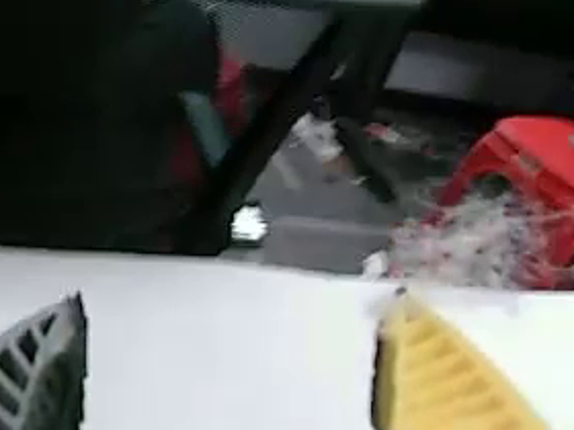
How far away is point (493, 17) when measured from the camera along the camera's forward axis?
8.289ft

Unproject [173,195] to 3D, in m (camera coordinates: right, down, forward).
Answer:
(-0.095, -0.016, 0.773)

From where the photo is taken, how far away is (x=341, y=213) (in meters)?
2.233

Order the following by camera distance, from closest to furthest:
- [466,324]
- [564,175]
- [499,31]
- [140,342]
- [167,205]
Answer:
[140,342] < [466,324] < [167,205] < [564,175] < [499,31]

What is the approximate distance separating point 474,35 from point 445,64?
0.148 metres

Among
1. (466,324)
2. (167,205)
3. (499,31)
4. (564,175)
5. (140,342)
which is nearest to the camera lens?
(140,342)

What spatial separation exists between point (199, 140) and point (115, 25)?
0.171 meters

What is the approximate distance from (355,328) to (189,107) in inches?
9.22

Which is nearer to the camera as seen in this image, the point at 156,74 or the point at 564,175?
the point at 156,74

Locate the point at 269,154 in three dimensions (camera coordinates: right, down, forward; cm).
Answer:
(-1.4, -4.9, 74.9)

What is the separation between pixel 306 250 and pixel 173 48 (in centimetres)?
144.3

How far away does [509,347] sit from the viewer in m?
0.625

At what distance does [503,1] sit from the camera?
8.200ft

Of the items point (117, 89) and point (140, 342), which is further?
point (117, 89)

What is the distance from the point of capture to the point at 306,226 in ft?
7.009

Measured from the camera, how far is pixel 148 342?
0.498 metres

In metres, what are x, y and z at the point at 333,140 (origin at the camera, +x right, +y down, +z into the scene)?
(0.124, -0.203, 2.527)

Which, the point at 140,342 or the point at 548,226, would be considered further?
the point at 548,226

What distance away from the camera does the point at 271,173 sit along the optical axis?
89.81 inches

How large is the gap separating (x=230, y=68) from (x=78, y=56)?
0.396 ft

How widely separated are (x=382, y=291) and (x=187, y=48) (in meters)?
0.212

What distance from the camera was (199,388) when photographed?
48.7cm

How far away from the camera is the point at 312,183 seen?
2312 mm
